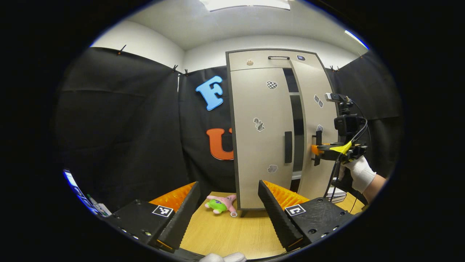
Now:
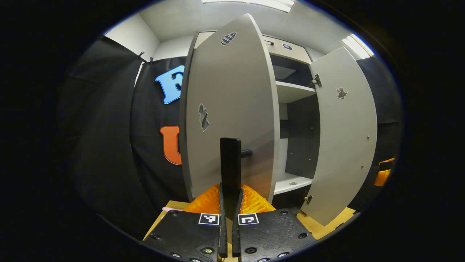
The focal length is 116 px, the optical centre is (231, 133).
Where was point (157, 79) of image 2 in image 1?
[197, 89]
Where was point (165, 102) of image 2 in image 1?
[208, 108]
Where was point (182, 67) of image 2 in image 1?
[218, 78]
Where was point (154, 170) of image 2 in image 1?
[201, 165]
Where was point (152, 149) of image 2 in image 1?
[200, 148]
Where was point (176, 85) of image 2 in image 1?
[215, 94]
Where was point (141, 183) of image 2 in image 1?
[187, 176]
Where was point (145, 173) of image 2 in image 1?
[193, 168]
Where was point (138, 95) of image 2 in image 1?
[181, 104]
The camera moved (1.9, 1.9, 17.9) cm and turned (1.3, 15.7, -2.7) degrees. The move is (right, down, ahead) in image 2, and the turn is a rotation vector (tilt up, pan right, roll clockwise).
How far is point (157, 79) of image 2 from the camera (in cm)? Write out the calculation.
Match in image 1: (197, 89)
Lens distortion: too large to triangulate
Depth by eye ~ 62.5 cm
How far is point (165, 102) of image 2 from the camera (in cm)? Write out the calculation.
Match in image 1: (208, 108)
Lens distortion: too large to triangulate
Depth by eye ~ 64.2 cm
